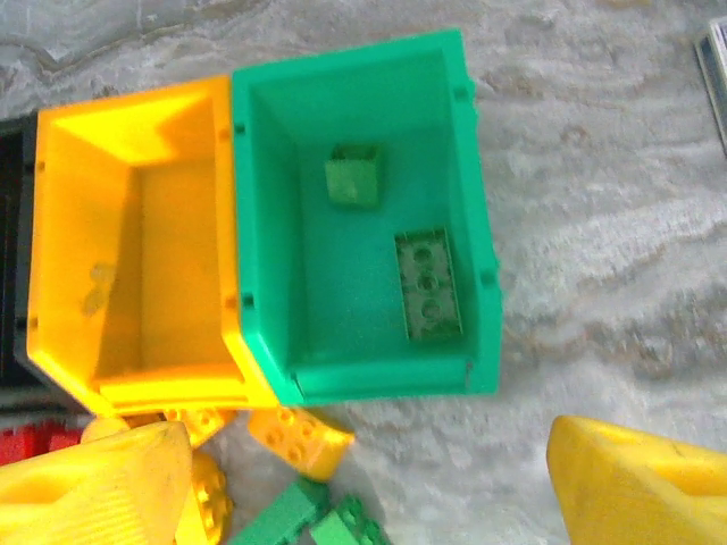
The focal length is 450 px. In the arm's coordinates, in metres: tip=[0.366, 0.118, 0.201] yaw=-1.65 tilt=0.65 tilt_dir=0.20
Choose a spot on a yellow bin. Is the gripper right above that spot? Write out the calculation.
Yellow bin: at (134, 329)
Going straight down, the gripper lands at: (426, 387)
Error right in the image ≈ -0.198 m
Error up in the image ≈ 0.037 m
Image right, in the arm's axes = (cos(yaw), sin(yaw)) = (cos(-1.65), sin(-1.65)) = (-0.079, -0.997)
Image up, in the arm's axes = (-sin(yaw), cos(yaw)) = (0.997, -0.079)
Move = error right × image right + error up × image up = -0.198 × (-0.079, -0.997) + 0.037 × (0.997, -0.079) = (0.053, 0.194) m
Target = tip + move = (0.366, 0.118) + (0.053, 0.194) = (0.419, 0.312) m
Distance to move = √(0.053² + 0.194²) = 0.201 m
Lined up (within 0.02 m)? 0.201 ≥ 0.02, so no
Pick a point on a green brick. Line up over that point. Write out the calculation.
Green brick: at (301, 505)
Going straight down, the gripper lands at: (426, 387)
Error right in the image ≈ -0.072 m
Error up in the image ≈ -0.064 m
Image right, in the arm's axes = (cos(yaw), sin(yaw)) = (cos(-1.65), sin(-1.65)) = (-0.079, -0.997)
Image up, in the arm's axes = (-sin(yaw), cos(yaw)) = (0.997, -0.079)
Move = error right × image right + error up × image up = -0.072 × (-0.079, -0.997) + (-0.064) × (0.997, -0.079) = (-0.058, 0.077) m
Target = tip + move = (0.366, 0.118) + (-0.058, 0.077) = (0.308, 0.195) m
Distance to move = √((-0.058)² + 0.077²) = 0.096 m
Lined up before moving (within 0.02 m)? 0.096 ≥ 0.02, so no
